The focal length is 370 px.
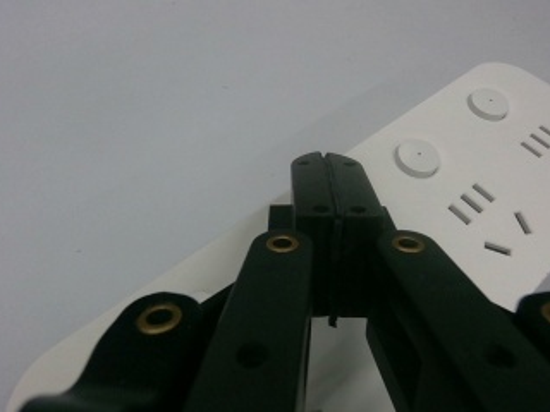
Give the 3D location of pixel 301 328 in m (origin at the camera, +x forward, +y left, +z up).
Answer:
(0.056, -0.004, -0.019)

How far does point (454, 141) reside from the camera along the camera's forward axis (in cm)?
12.5

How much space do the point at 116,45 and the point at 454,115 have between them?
173 mm

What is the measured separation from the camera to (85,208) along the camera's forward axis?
0.148m

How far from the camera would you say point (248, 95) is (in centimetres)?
18.2

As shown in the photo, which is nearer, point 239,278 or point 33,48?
point 239,278

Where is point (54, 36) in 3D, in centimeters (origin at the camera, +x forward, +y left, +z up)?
(20.5, 11.8, 9.1)

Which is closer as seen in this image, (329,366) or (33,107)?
(329,366)

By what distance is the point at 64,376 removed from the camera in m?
0.087

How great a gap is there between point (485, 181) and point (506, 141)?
0.021 meters

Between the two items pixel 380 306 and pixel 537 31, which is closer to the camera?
pixel 380 306

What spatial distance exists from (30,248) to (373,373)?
0.411ft

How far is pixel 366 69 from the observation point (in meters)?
0.193

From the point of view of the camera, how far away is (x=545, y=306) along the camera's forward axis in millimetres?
60

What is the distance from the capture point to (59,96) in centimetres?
18.0

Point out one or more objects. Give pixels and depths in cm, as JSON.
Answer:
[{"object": "strip", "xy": [518, 172], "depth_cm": 11.8}]

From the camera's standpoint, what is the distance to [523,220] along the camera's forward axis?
0.109 meters

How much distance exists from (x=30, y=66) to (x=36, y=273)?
0.118 m
